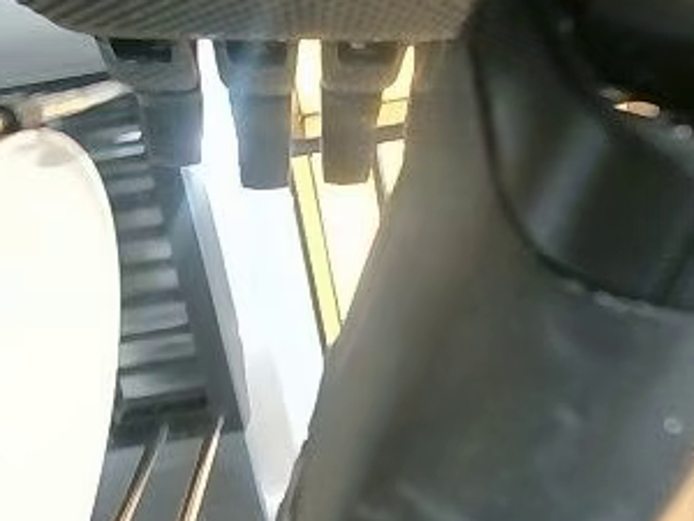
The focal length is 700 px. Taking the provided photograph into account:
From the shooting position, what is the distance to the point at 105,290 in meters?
0.311

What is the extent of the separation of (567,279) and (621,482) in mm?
20

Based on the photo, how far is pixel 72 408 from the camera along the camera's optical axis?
30.6 cm

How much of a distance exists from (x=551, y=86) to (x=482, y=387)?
0.080ft

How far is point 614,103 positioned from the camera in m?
0.047

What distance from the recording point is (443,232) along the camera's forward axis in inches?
2.23

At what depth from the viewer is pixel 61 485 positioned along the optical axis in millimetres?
304

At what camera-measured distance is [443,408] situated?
0.060 metres

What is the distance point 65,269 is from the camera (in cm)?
28.2

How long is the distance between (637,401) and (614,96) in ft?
0.077

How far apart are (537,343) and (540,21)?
0.024m

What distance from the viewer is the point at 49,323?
281mm

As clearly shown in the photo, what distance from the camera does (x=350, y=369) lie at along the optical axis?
6.9 centimetres

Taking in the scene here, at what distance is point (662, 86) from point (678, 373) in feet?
0.074

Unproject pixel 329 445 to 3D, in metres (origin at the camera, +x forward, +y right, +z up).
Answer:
(0.072, -0.002, -0.019)

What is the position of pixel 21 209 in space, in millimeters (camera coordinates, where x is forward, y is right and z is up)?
(239, -110, 17)

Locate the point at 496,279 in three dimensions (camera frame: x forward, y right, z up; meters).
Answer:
(0.054, 0.011, -0.001)
